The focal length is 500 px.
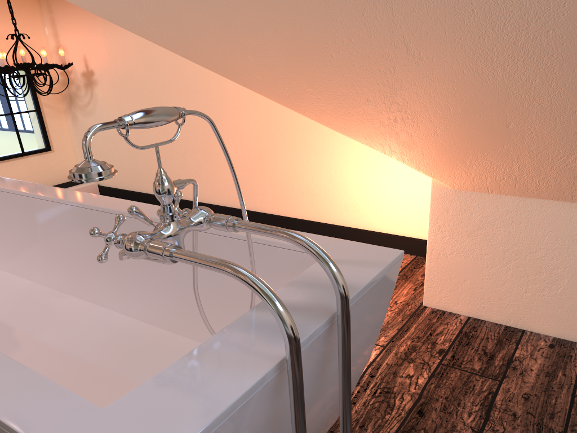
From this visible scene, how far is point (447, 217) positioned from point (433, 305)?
429 mm

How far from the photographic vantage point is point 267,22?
158 cm

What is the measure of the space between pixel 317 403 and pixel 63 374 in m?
0.76

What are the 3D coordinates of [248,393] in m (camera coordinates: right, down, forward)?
(-0.06, 0.22, 0.71)

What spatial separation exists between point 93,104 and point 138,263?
271 cm

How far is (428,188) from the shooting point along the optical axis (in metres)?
2.57

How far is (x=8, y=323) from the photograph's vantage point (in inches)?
65.4

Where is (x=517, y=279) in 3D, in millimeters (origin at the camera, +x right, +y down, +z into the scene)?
(887, 168, 1935)

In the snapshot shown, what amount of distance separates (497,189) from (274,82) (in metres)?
0.90

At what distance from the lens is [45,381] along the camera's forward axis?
0.75 metres

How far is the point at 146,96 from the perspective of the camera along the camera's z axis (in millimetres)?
3479

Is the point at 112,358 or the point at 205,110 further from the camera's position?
the point at 205,110

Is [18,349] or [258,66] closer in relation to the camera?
[18,349]

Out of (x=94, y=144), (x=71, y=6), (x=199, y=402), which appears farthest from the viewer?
(x=94, y=144)

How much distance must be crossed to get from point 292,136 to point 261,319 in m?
2.17

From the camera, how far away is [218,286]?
1409 mm

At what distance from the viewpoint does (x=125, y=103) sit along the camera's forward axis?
3.62 m

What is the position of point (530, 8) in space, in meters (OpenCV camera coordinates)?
(0.58, -0.54, 1.19)

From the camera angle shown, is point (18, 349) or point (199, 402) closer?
point (199, 402)

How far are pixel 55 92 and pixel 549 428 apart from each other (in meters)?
4.00

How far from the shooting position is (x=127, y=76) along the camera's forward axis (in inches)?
138

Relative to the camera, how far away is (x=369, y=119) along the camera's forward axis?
69.8 inches

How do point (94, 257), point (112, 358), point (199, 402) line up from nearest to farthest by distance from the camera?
1. point (199, 402)
2. point (112, 358)
3. point (94, 257)
